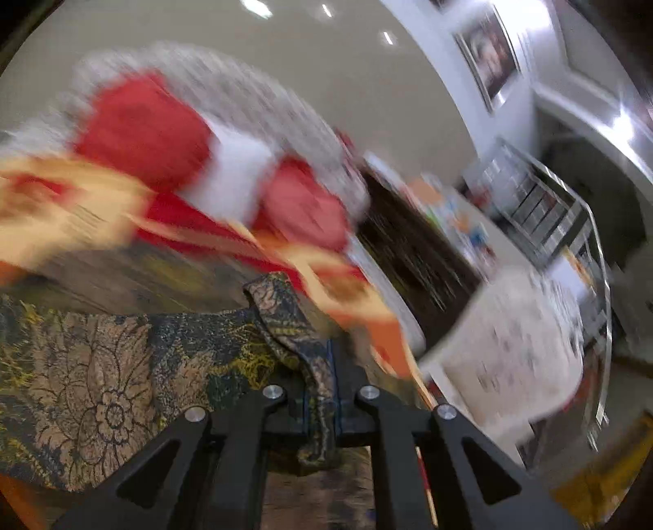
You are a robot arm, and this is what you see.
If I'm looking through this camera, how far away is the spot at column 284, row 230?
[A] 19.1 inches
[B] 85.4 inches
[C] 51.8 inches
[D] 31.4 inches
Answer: D
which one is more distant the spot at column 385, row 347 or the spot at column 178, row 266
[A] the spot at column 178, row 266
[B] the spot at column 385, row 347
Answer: B
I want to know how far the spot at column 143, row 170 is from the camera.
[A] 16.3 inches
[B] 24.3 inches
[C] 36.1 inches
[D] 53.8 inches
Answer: A
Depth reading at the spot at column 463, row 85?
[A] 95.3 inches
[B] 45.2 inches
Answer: B
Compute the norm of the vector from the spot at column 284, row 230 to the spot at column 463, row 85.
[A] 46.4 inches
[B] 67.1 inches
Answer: B
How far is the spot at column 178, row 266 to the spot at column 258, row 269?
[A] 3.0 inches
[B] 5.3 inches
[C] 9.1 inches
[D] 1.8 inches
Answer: B
